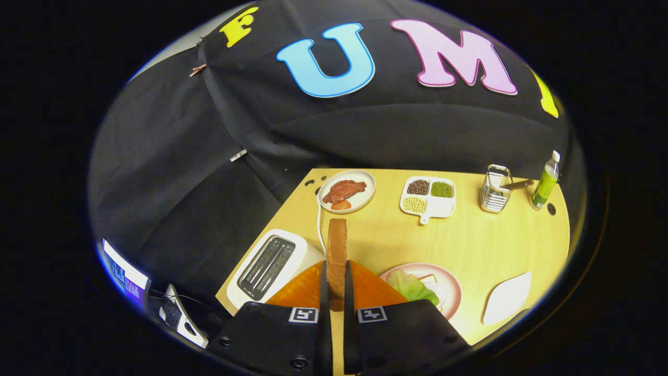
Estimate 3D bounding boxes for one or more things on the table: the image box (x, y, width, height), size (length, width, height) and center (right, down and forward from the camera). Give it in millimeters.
1. white divided tray: [400, 176, 56, 49]; [181, 120, 19]; [264, 49, 424] mm

